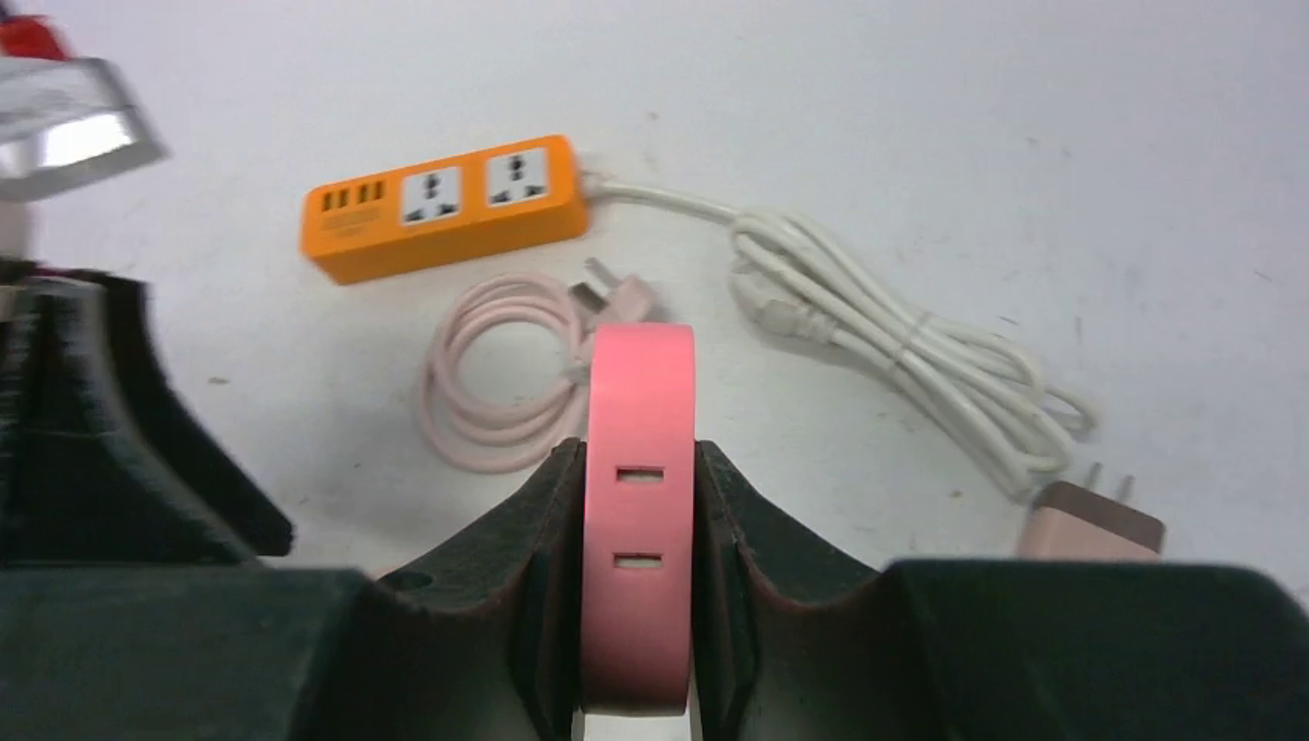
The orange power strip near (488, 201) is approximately 5.6 centimeters in width.
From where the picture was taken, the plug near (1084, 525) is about 25.3 centimeters away.
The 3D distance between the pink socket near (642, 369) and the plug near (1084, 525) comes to 23.1 centimeters.
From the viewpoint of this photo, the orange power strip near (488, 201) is 36.0 centimeters away.
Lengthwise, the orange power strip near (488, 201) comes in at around 16.0 centimeters.
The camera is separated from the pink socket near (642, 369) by 10.5 centimeters.
